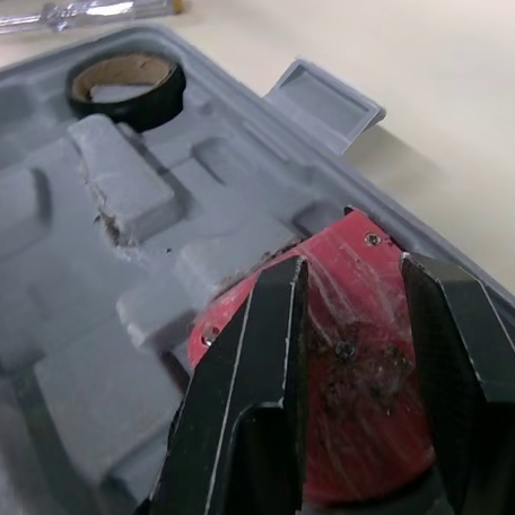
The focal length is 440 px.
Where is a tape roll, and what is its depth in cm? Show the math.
Pixel: (155, 73)
Edge pixels: (66, 81), (182, 97)
Apparent size = sqrt((182 - 66)^2 + (97 - 81)^2) = 117 px
Physical size ≈ 4.4 cm
Depth = focal length * physical size / apparent size = 440 * 4.4 / 117 = 16.5 cm
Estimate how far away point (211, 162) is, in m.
0.149
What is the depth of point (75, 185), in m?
0.148
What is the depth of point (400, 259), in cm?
10.7
